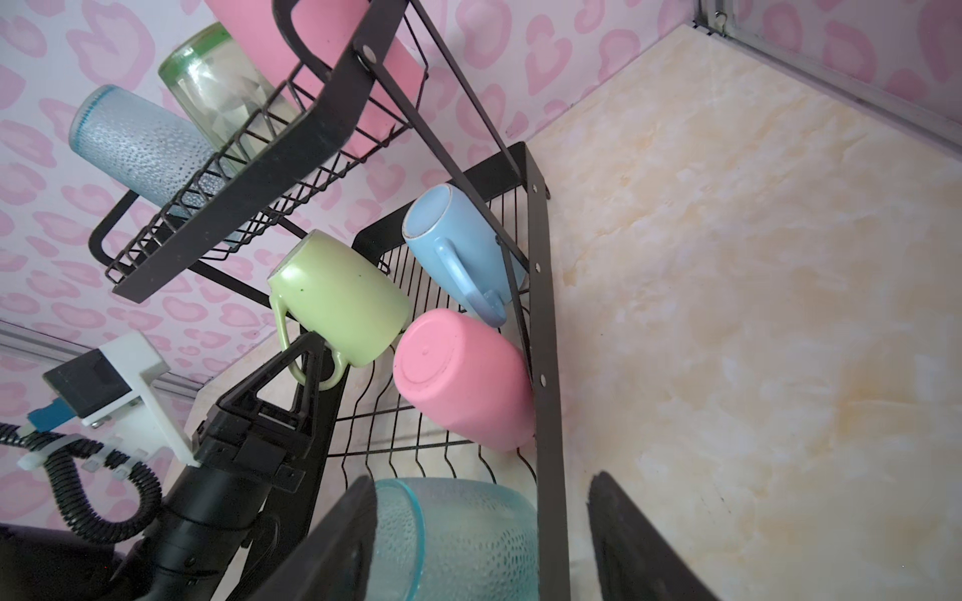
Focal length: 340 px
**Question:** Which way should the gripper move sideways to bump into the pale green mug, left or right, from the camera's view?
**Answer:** Left.

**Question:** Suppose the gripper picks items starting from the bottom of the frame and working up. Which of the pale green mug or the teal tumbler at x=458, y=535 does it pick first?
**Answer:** The teal tumbler.

